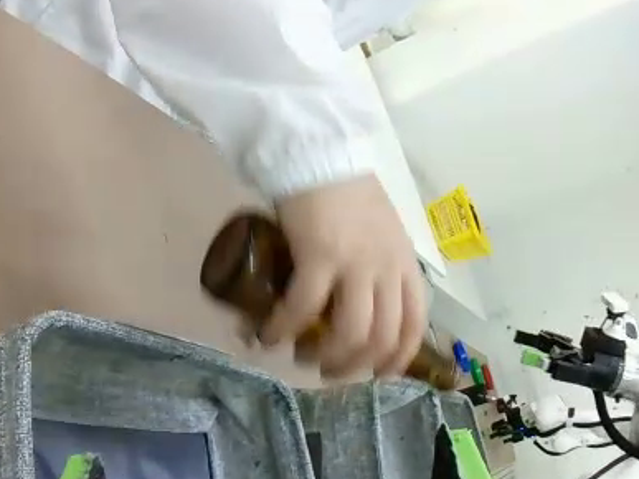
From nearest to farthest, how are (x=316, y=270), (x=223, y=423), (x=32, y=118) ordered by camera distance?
(x=316, y=270)
(x=32, y=118)
(x=223, y=423)

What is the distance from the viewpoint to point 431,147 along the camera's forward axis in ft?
8.146

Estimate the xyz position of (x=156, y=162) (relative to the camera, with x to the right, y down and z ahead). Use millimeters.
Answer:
(-160, -78, 574)

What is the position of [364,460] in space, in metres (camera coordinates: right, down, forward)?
(0.043, 0.195, 0.509)

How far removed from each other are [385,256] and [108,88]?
355 mm

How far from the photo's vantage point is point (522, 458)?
121.86 inches

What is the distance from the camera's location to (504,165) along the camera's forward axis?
9.157 ft

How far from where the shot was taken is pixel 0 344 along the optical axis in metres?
0.255

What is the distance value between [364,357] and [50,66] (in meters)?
0.365

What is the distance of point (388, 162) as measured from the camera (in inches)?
67.01

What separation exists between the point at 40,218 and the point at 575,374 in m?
0.752

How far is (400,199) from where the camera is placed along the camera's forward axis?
66.33 inches

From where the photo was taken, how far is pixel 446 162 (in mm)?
2627

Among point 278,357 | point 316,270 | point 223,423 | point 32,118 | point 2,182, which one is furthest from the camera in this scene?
point 278,357

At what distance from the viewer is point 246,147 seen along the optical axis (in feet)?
1.060

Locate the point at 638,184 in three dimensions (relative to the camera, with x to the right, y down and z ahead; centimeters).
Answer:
(188.8, -36.0, 319.9)

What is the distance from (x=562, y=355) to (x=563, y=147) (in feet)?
7.215

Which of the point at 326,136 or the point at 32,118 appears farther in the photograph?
the point at 32,118

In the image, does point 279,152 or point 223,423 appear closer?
point 279,152

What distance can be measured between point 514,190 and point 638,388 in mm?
2401

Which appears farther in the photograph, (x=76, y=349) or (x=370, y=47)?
(x=370, y=47)

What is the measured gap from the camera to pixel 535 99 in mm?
2337

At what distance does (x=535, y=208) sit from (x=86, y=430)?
11.265 feet
